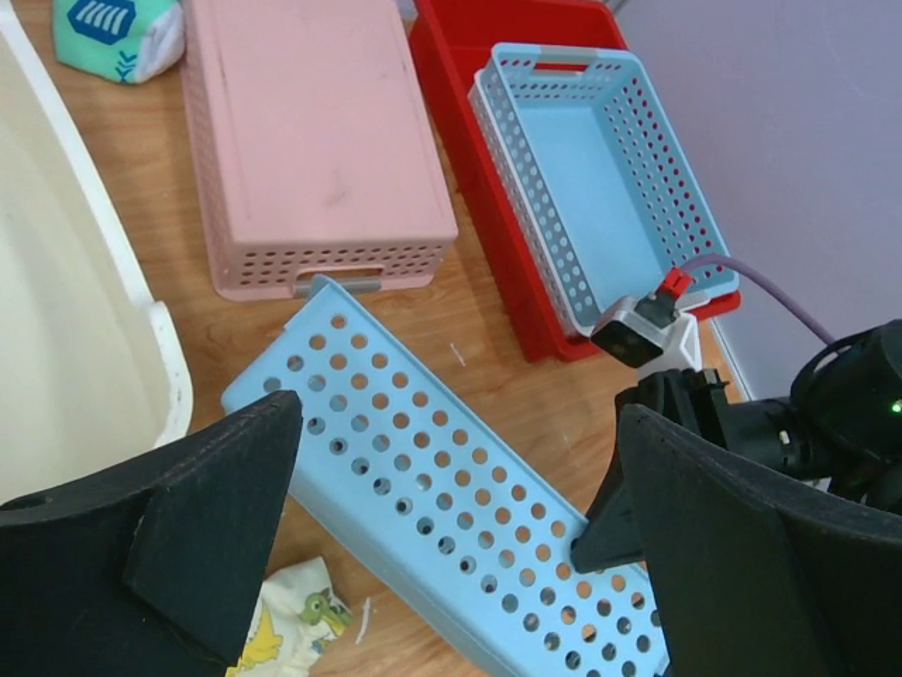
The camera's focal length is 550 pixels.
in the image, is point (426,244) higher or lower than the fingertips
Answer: Higher.
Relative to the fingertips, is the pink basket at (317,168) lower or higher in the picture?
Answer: Higher.
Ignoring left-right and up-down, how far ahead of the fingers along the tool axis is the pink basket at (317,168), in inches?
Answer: 12.3
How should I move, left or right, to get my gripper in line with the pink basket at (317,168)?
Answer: left
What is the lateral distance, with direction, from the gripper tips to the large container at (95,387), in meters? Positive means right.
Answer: -0.273
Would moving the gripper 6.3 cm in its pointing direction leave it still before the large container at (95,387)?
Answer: Yes.
